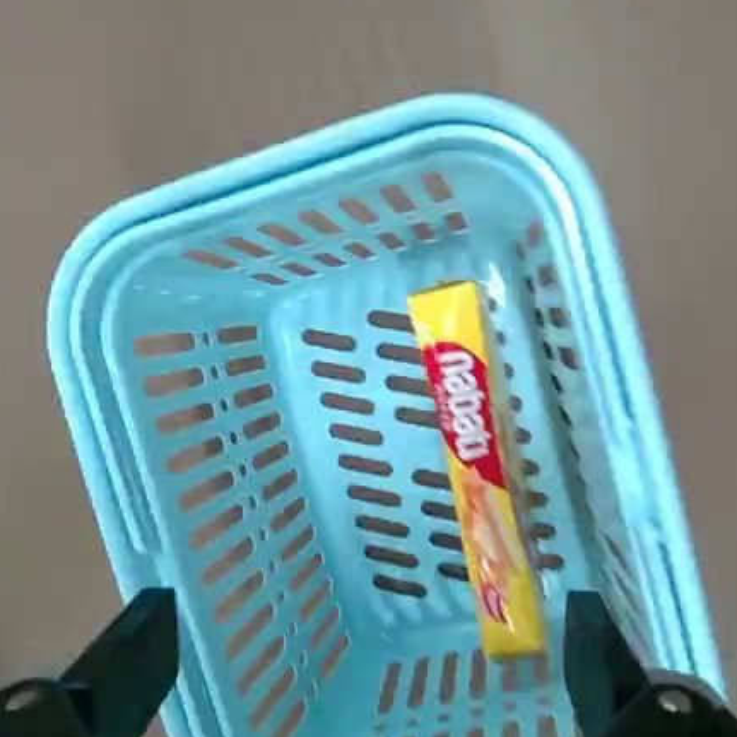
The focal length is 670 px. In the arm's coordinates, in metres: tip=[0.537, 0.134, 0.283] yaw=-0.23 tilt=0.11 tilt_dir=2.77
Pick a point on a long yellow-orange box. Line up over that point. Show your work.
Long yellow-orange box: at (481, 462)
Where the gripper would land: (441, 443)
Gap right in the picture ≈ 0.021 m
Gap up in the picture ≈ -0.010 m
Picture right, in the arm's axes = (cos(yaw), sin(yaw)) = (cos(-0.23), sin(-0.23)) = (0.974, -0.228)
Picture up, in the arm's axes = (-sin(yaw), cos(yaw)) = (0.228, 0.974)
Move = gap right · picture right + gap up · picture up = 0.021 · (0.974, -0.228) + (-0.010) · (0.228, 0.974) = (0.018, -0.015) m
Target = tip + move = (0.537, 0.134) + (0.018, -0.015) = (0.555, 0.119) m
Length of the move = √(0.018² + (-0.015)²) = 0.023 m
Already lined up (within 0.02 m)? 0.023 ≥ 0.02, so no
